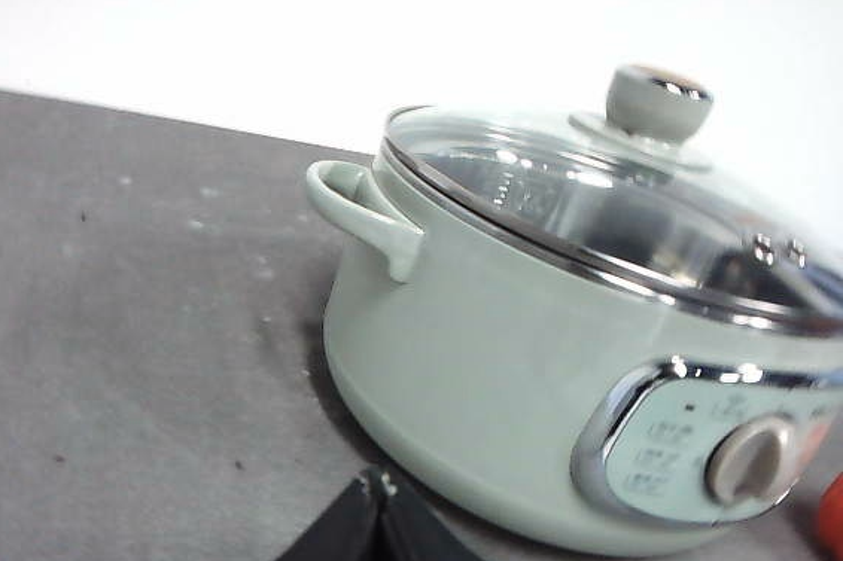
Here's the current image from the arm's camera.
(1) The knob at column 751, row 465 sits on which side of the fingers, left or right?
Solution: Right, I think.
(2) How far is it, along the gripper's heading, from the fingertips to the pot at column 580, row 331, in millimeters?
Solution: Estimated 113 millimeters.
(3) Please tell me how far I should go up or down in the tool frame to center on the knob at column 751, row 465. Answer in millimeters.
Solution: Move the gripper 56 millimeters down.
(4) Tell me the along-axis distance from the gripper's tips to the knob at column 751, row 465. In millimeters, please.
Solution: Around 109 millimeters forward.
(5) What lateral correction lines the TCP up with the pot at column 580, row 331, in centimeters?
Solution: That's 7.2 centimeters to the right.
